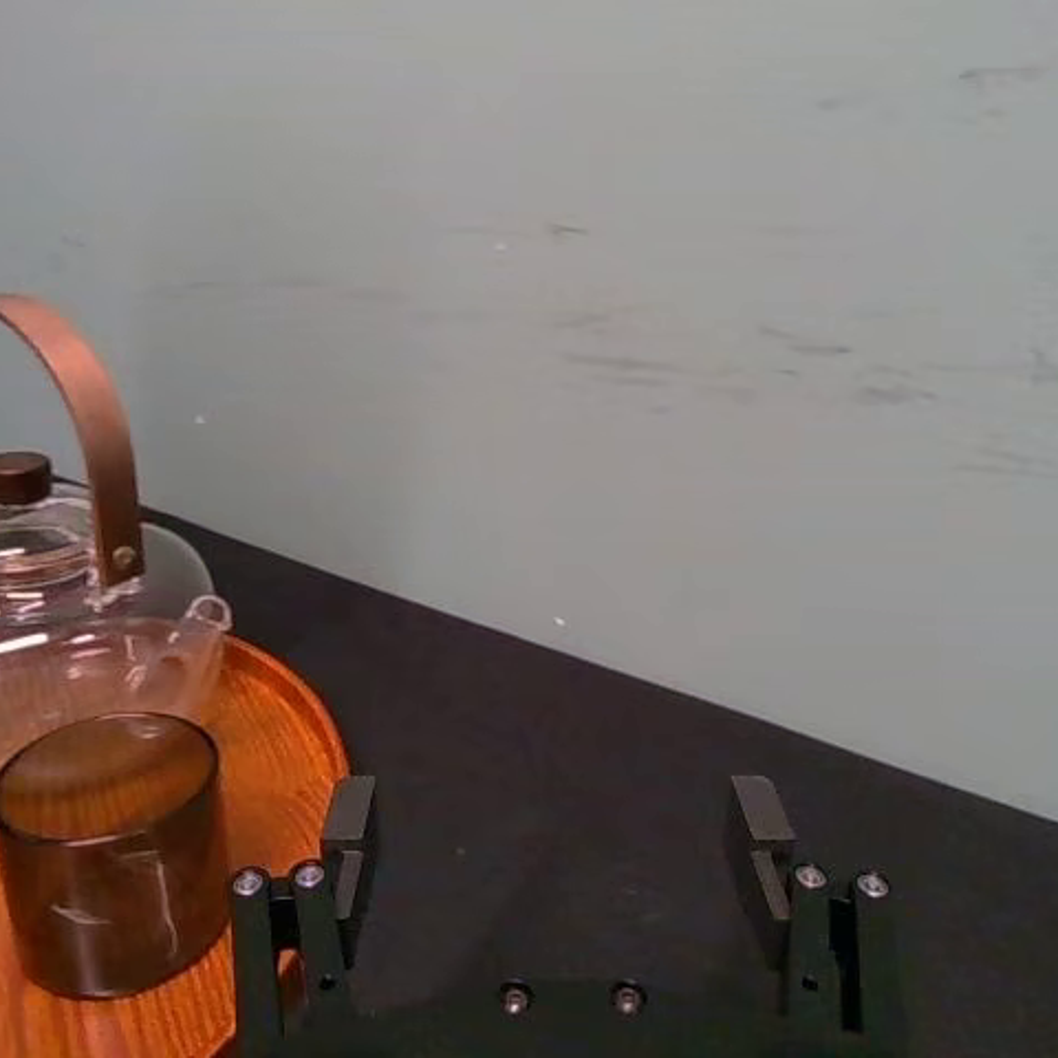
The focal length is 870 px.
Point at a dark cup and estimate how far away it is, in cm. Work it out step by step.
Position in the image: (104, 810)
Edge pixels: (97, 718), (120, 995)
Size in the image = √((120 - 97)² + (995 - 718)²) = 278 px
Real size ≈ 8.6 cm
Depth = focal length × real size / size in the image = 870 × 8.6 / 278 = 26.9 cm
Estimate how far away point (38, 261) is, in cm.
65.1
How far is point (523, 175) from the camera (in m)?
0.42
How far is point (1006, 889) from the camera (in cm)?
32.2
